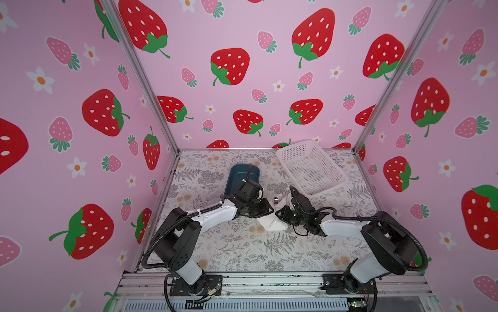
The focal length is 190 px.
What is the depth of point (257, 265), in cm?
80.8
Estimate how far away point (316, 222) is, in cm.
66.5
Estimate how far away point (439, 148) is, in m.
0.878
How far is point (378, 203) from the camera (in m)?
1.046
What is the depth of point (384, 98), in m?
0.976
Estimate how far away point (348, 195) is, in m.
1.028
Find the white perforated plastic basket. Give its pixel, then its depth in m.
(312, 172), 1.123 m
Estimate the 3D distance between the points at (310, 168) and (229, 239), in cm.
61.3
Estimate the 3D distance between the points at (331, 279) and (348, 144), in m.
0.838
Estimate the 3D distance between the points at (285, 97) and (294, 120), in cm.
15.9
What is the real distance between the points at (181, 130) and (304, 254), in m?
0.963
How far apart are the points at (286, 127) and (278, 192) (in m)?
0.404
